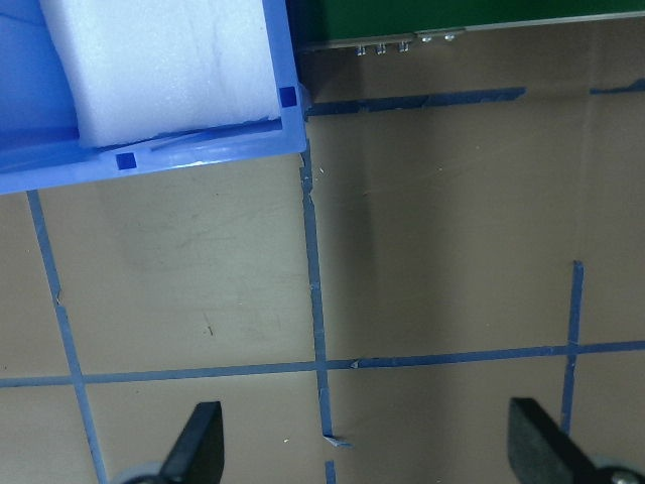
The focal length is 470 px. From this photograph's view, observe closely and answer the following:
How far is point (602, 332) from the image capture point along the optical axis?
440 millimetres

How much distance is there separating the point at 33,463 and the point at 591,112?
2.080 feet

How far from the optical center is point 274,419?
47.0cm

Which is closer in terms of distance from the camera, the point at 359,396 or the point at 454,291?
the point at 454,291

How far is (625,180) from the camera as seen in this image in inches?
15.73

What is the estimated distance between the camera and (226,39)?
341mm

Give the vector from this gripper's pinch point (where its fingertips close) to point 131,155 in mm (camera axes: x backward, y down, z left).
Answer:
(-99, -106, 120)

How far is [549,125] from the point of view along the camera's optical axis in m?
0.387

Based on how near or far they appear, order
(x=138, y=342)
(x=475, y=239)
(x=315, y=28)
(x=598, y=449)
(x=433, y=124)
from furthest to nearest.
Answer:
(x=598, y=449) > (x=138, y=342) > (x=475, y=239) > (x=433, y=124) > (x=315, y=28)

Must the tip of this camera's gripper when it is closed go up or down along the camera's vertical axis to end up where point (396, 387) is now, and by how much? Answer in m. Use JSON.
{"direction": "down", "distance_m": 0.084}

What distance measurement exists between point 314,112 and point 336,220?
0.093 m

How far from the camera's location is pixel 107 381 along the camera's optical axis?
0.460 metres

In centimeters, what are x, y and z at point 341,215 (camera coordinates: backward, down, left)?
(-41.0, -2.5, -1.4)

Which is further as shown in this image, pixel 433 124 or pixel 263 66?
pixel 433 124

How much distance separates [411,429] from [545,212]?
0.812ft

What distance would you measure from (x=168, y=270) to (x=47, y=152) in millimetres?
142

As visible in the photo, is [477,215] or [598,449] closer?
[477,215]

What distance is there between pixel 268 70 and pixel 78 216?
216 mm

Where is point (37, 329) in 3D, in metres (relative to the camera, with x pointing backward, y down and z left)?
(-0.444, 0.081, 0.274)

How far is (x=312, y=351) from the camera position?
1.471 ft

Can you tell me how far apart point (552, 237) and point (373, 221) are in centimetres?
16.0

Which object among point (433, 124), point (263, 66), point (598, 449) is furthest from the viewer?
point (598, 449)

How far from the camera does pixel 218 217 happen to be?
0.412 metres

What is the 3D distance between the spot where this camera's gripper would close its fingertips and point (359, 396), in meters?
0.316

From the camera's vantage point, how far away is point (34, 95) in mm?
325

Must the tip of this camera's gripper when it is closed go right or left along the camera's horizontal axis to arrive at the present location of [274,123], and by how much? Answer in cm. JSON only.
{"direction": "left", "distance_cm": 5.0}

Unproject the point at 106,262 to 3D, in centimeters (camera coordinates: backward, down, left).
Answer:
(-42.5, 1.7, 19.9)
